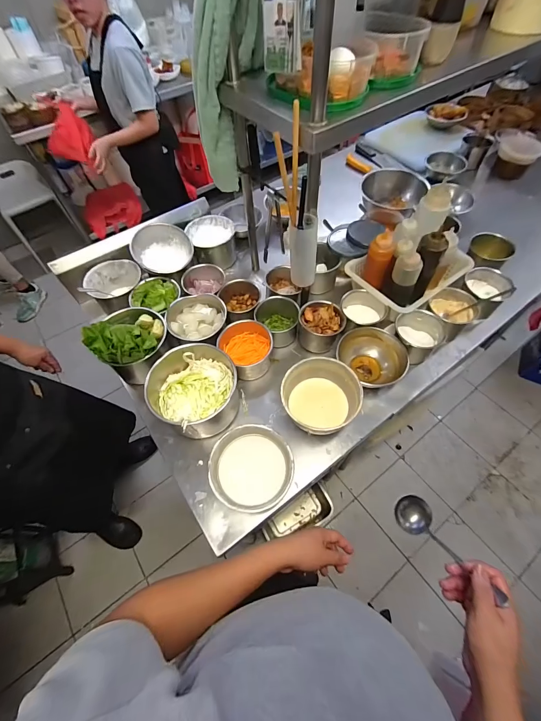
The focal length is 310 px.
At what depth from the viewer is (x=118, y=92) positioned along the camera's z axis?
137.3 centimetres

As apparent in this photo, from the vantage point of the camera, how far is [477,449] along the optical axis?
5.137ft

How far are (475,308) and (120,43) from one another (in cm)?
171.7

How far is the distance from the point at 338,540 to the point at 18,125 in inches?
99.97

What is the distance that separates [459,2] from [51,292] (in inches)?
101.94

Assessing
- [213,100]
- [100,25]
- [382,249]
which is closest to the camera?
[213,100]

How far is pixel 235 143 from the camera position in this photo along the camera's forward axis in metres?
0.738

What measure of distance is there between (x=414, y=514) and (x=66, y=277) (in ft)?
3.403

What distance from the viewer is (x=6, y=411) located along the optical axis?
66.3 cm

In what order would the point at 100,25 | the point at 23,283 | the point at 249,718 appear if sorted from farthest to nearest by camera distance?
1. the point at 23,283
2. the point at 100,25
3. the point at 249,718

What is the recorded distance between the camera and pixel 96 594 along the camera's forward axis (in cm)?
141.0

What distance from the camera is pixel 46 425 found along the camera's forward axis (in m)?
0.772

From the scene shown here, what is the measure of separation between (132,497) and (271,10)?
168.8cm

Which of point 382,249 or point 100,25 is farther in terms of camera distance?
point 100,25

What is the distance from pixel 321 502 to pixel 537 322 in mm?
1507

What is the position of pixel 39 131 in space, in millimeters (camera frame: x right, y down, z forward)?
(-1251, -1240, 1657)

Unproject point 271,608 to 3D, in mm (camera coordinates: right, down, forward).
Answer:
(2, 331, 409)

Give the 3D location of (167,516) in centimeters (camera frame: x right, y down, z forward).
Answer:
(-49.6, 75.2, 147.8)

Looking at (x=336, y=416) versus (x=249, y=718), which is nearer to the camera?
(x=249, y=718)

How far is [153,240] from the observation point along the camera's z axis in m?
0.930

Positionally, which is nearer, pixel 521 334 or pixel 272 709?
pixel 272 709

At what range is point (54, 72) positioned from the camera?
6.232 feet

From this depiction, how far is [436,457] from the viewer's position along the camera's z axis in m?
1.532
